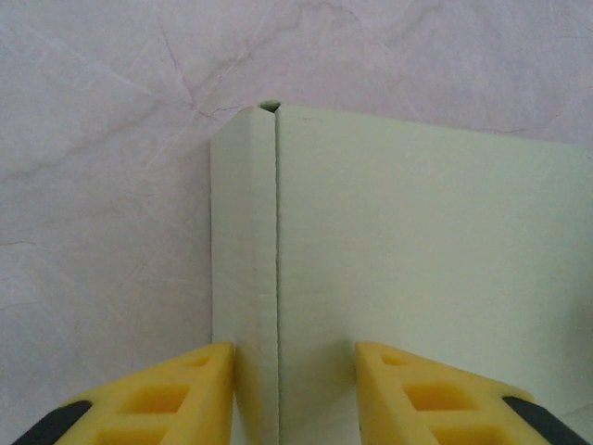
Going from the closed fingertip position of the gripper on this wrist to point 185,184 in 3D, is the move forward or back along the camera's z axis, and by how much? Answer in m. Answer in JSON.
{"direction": "forward", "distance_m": 0.019}

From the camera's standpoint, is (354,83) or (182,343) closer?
(182,343)

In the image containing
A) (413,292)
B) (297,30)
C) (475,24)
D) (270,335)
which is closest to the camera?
(270,335)

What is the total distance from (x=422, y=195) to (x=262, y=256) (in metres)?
0.050

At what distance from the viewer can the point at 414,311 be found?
0.101 meters

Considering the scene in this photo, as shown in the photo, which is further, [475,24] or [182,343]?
[475,24]

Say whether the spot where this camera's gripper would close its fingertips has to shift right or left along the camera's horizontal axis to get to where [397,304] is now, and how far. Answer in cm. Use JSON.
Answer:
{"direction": "right", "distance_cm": 2.8}

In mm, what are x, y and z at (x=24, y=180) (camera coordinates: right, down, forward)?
(-69, -11, 93)

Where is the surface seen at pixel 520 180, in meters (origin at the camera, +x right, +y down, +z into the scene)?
(0.078, -0.015, 0.123)

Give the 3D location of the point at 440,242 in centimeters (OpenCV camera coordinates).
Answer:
(4.3, 0.5, 10.5)

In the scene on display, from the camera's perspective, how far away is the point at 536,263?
0.426 ft

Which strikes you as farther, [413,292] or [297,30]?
[297,30]

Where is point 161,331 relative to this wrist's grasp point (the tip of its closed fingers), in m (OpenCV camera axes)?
(-0.040, -0.003, 0.016)

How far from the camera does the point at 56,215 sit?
9.6cm

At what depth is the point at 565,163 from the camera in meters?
0.137

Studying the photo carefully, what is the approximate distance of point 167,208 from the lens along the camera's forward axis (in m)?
0.109

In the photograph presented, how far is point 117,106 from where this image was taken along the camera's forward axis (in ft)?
0.334

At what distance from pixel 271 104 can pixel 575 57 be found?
22.6cm

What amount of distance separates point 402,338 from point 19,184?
109 mm

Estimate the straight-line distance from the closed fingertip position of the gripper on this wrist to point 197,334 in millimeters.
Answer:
37

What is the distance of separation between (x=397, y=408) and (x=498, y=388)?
0.068ft

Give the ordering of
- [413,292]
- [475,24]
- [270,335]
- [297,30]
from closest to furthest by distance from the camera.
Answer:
[270,335], [413,292], [297,30], [475,24]

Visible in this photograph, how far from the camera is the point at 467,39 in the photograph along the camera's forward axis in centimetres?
16.8

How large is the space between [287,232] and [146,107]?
0.060m

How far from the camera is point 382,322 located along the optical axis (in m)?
0.096

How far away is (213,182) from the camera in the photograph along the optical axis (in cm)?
10.8
